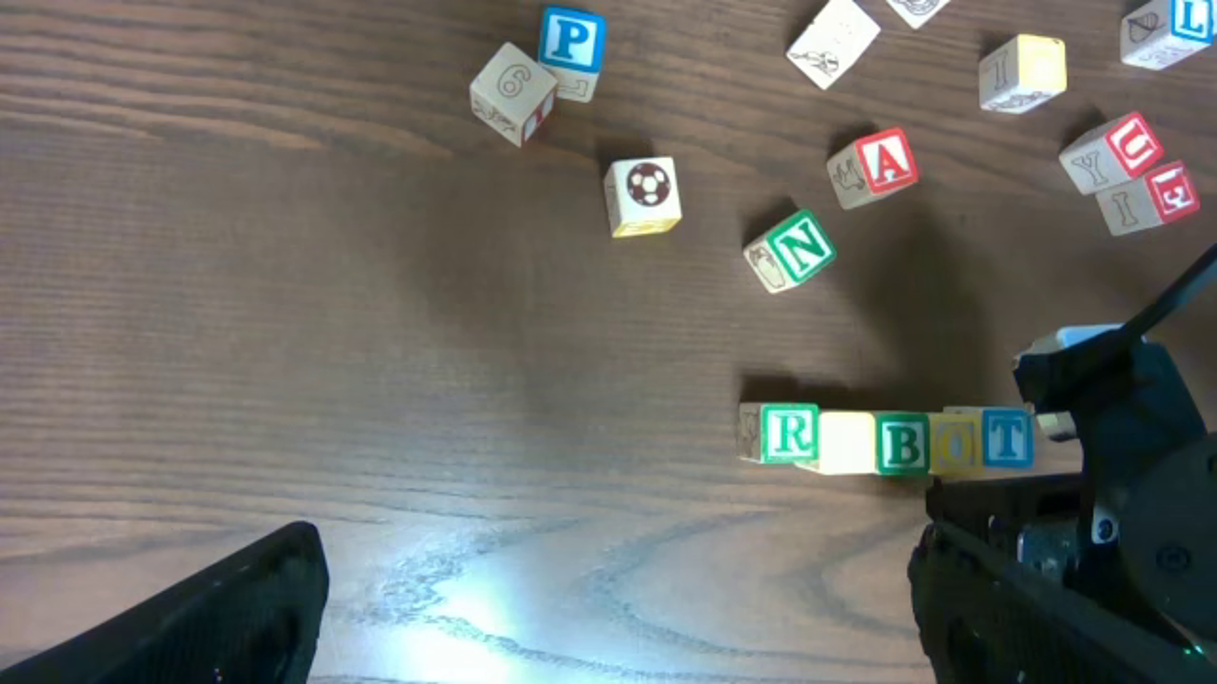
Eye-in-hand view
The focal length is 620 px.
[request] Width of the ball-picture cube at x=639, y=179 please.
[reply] 3.4 centimetres
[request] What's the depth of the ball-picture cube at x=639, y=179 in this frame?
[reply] 29.4 centimetres
